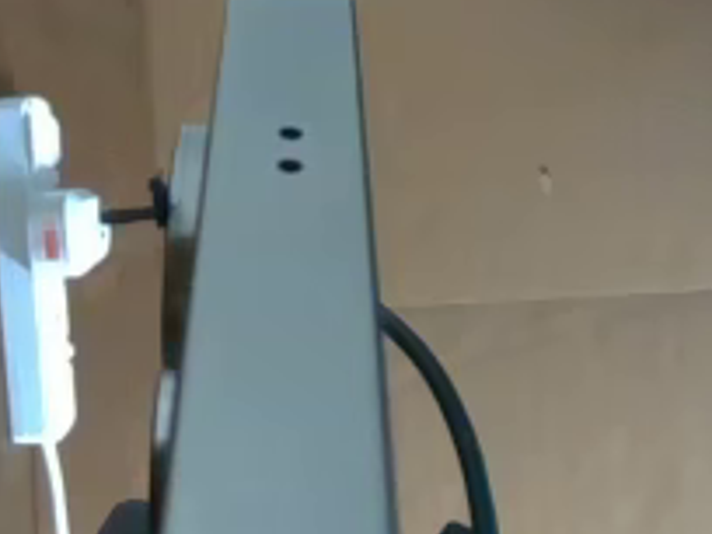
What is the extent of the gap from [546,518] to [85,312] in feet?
1.563

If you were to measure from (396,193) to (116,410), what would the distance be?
0.326 m

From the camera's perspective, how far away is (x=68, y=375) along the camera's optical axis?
2.289ft

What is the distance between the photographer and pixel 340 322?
94 millimetres

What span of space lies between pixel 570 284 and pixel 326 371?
3.195ft

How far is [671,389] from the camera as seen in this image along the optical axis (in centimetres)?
104.7

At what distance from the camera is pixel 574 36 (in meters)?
1.021

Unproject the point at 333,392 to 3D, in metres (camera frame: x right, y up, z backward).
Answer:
(-0.002, -0.009, -0.088)

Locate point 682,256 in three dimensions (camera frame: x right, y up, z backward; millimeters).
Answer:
(283, 12, -1034)

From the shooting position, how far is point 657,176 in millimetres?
1028

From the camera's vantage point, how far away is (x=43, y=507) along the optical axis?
71.9 centimetres

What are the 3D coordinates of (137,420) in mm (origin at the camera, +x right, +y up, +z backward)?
(-186, -128, -961)

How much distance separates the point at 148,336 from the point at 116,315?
0.340ft

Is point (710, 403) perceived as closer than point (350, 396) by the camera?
No

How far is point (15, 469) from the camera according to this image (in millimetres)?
672

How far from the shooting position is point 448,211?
1047 mm

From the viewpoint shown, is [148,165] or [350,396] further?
[148,165]

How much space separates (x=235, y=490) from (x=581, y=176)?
98.1cm

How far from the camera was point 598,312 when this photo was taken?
41.16 inches

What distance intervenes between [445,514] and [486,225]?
26.6 centimetres
